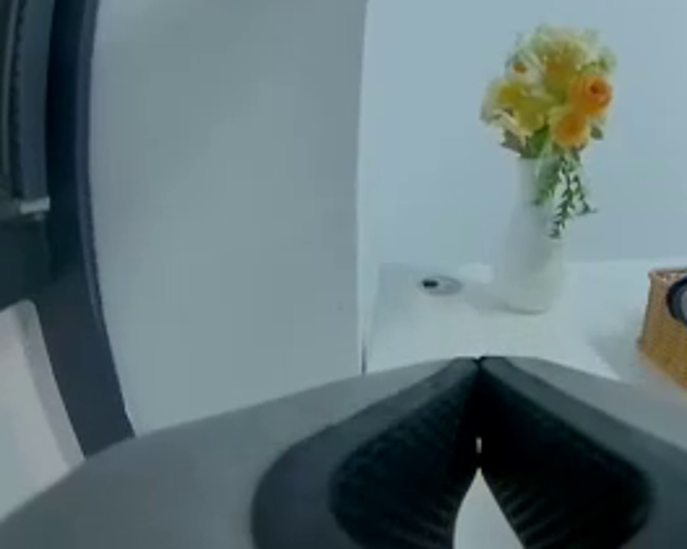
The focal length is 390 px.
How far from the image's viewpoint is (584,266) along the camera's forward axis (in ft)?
1.982

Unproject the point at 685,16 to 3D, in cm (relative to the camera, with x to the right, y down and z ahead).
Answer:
(125.7, -95.3, 89.2)

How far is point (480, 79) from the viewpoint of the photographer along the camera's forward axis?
1.123 metres

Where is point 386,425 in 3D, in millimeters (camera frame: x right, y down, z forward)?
(7, 29, 78)

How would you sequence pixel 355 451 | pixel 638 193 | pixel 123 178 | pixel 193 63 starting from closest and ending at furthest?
pixel 355 451 → pixel 193 63 → pixel 123 178 → pixel 638 193

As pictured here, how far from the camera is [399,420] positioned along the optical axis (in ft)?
0.261

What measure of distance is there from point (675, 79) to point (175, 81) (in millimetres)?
1612

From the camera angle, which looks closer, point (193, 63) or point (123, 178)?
point (193, 63)

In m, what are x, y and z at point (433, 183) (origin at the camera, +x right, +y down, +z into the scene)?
(0.286, -0.295, 1.253)

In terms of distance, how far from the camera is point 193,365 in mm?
401

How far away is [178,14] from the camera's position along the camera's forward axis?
29.7 cm

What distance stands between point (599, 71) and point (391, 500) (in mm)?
386

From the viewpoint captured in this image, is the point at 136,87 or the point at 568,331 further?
the point at 568,331

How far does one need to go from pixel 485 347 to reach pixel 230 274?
260mm

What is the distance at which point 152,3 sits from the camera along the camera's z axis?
0.297 meters

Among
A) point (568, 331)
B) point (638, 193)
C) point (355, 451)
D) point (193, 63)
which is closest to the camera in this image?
point (355, 451)

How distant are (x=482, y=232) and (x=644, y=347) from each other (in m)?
0.975

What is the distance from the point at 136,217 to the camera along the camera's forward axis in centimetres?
36.0

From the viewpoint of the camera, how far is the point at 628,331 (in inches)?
15.40

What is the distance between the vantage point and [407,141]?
1225 millimetres

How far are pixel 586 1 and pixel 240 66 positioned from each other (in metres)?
1.356

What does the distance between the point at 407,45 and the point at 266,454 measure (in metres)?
1.320

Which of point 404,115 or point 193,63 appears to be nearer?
point 193,63
